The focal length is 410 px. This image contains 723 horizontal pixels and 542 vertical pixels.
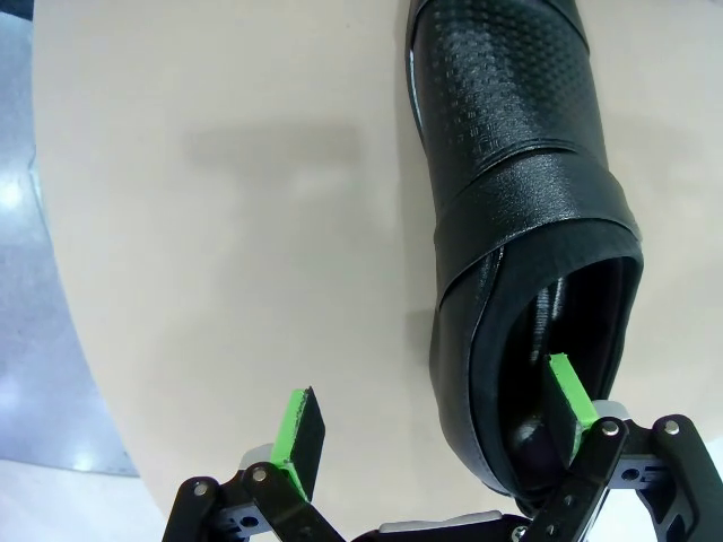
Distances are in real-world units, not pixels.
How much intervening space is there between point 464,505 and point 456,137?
0.272m

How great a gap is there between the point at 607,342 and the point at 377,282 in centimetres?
11.2

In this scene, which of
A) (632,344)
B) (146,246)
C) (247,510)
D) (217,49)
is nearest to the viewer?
(247,510)

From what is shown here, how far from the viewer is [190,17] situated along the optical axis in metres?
0.151

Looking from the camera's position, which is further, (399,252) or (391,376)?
(391,376)

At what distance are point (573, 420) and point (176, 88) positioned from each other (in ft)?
0.667

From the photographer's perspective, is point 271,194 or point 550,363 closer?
point 550,363

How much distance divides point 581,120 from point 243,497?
15.5cm

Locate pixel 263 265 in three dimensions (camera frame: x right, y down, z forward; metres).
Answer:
(-0.048, -0.006, 0.196)

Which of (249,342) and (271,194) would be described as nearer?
(271,194)

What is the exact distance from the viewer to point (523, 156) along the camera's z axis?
0.111 m

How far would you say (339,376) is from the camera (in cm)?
22.2

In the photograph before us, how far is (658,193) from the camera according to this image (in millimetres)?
206

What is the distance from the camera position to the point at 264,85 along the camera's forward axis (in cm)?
16.8

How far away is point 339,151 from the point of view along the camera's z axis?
0.596 ft

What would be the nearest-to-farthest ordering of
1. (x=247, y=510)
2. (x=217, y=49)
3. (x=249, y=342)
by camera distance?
1. (x=247, y=510)
2. (x=217, y=49)
3. (x=249, y=342)

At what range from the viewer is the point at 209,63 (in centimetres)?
16.1

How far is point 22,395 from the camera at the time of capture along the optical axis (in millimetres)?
1209

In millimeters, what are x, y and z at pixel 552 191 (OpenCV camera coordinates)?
(54, -24, 106)

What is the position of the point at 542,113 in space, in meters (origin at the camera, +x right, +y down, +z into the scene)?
(0.057, -0.052, 0.114)

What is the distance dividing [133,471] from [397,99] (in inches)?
69.14

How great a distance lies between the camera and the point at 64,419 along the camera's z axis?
1.261 meters

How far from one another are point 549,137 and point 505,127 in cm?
1.4
